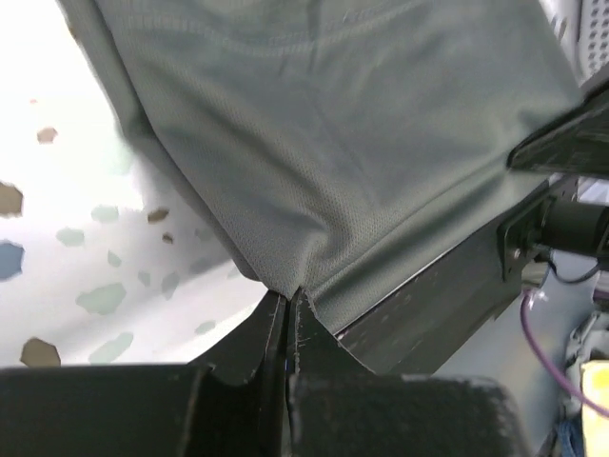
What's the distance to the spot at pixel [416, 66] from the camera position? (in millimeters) 200 mm
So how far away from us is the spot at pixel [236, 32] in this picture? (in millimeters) 171 mm
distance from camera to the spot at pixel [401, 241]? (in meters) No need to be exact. 0.18 m
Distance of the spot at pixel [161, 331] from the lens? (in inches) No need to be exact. 7 in
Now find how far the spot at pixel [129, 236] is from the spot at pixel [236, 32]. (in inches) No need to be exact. 4 in
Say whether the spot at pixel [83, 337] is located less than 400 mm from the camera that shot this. Yes
